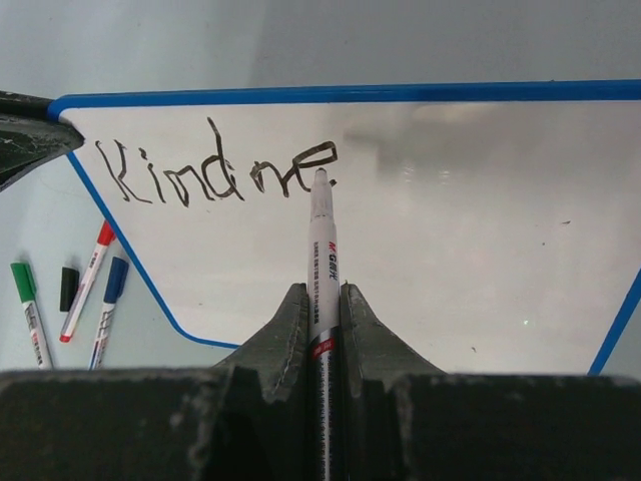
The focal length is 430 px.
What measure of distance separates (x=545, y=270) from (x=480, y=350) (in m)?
0.08

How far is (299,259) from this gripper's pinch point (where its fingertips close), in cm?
10.5

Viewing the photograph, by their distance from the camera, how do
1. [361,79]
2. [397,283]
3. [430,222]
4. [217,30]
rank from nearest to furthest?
[430,222], [397,283], [361,79], [217,30]

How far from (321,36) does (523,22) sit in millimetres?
163

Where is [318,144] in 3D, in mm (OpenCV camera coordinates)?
(-1, -44, 198)

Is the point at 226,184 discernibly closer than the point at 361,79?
Yes

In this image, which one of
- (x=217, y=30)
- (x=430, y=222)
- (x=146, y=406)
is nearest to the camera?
(x=146, y=406)

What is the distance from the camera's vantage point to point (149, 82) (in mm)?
417

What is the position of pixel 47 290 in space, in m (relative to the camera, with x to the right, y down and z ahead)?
(-0.269, 0.049, 0.427)

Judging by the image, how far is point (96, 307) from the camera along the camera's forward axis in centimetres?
40.9

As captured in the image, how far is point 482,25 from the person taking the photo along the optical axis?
1.103 feet

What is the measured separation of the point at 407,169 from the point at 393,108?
1.17 inches

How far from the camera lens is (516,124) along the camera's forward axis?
16.7cm

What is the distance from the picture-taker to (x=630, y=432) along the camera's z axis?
0.03 m

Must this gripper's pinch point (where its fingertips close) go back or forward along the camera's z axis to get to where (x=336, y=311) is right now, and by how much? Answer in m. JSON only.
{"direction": "back", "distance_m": 0.027}

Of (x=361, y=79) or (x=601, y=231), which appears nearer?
(x=601, y=231)

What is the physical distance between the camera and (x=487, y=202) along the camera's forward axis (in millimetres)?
194

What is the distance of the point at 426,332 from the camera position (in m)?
0.27

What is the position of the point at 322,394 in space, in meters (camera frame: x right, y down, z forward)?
(0.000, 0.036, 0.100)

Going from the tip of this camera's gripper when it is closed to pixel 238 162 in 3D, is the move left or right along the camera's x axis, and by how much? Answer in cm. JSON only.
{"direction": "left", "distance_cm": 4.3}

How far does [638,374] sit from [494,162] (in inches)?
8.70

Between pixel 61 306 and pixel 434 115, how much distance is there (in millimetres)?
391

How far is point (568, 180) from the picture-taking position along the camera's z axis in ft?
0.58

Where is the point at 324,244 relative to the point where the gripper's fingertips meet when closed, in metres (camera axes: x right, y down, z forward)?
(-0.001, -0.017, -0.003)

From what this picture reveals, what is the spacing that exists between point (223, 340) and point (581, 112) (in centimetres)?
28.3

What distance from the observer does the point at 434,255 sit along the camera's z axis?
22.4 centimetres

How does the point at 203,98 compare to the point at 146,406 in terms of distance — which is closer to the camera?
the point at 146,406
